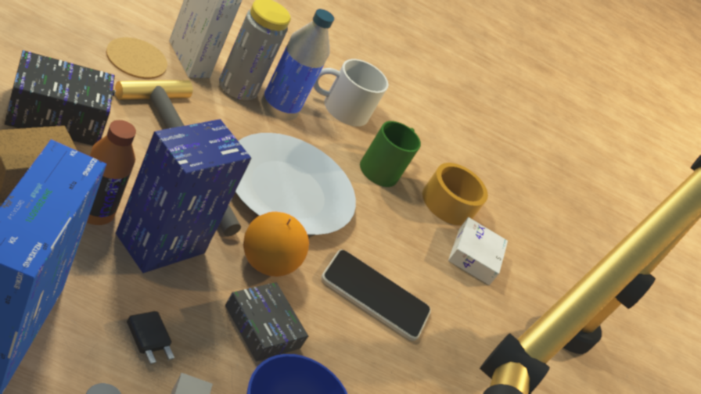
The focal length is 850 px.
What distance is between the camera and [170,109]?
3.917 feet

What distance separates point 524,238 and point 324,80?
434 millimetres

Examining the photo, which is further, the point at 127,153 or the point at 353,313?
the point at 353,313

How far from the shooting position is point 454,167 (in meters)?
1.364

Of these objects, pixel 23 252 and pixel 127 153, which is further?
pixel 127 153

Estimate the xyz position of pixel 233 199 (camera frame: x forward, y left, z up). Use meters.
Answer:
(1.161, 0.160, -0.004)

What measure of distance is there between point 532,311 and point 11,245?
0.802 meters

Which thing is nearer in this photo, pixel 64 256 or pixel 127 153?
pixel 64 256

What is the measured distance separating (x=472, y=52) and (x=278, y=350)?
3.222 feet

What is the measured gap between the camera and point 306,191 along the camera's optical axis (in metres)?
1.231

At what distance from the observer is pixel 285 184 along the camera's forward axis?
4.013ft

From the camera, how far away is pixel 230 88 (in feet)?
4.275

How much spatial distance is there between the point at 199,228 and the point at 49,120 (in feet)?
0.829

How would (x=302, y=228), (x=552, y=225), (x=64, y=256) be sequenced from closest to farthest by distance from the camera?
(x=64, y=256) → (x=302, y=228) → (x=552, y=225)

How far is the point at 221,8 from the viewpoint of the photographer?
4.030 feet

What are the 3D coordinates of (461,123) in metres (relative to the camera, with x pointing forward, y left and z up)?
(1.561, -0.204, 0.136)

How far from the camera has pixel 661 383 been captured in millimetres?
1284

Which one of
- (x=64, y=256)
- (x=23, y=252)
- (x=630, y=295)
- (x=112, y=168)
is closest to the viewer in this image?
(x=23, y=252)

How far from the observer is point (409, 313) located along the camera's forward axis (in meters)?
1.141

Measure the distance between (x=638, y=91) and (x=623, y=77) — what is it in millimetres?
48

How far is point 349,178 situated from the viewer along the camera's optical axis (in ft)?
4.276

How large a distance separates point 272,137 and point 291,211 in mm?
136

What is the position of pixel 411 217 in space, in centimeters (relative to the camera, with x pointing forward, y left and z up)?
(130.3, -9.5, -3.2)
